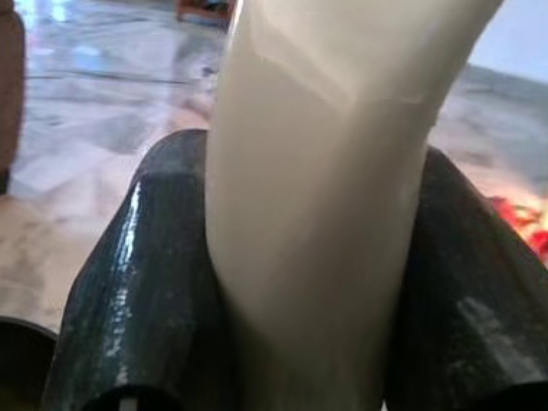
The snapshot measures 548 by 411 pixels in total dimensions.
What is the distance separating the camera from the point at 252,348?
6.5 centimetres

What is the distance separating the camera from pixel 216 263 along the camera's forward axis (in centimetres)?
6.2

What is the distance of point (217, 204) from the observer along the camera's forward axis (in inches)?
2.37

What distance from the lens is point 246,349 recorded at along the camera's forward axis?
6.5 cm

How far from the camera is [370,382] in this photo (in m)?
0.069

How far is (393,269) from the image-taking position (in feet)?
0.201

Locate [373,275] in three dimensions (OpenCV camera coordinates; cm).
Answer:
(1.0, 0.7, 6.0)

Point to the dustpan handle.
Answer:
(361, 86)

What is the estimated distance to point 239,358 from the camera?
0.215 ft

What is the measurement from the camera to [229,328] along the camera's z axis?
0.209 feet
